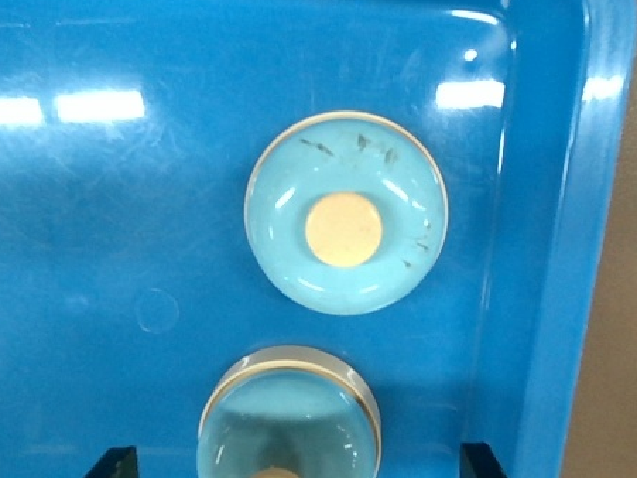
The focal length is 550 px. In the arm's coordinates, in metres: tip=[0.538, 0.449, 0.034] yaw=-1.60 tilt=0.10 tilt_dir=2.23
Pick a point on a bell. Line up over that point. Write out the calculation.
Bell: pixel (290, 461)
Where the gripper would land: (299, 454)
Offset right in the picture ≈ -0.003 m
Offset up in the picture ≈ -0.001 m
Picture right, in the arm's axes = (cos(yaw), sin(yaw)) = (cos(-1.60), sin(-1.60)) = (-0.029, -1.000)
Picture up, in the arm's axes = (-sin(yaw), cos(yaw)) = (1.000, -0.029)
Move = offset right * picture right + offset up * picture up = -0.003 * (-0.029, -1.000) + (-0.001) * (1.000, -0.029) = (-0.001, 0.003) m
Goal = tip + move = (0.538, 0.449) + (-0.001, 0.003) = (0.537, 0.452) m
Distance to move = sqrt((-0.001)^2 + 0.003^2) = 0.003 m
Lined up before moving (within 0.02 m)? 0.003 < 0.02, so yes
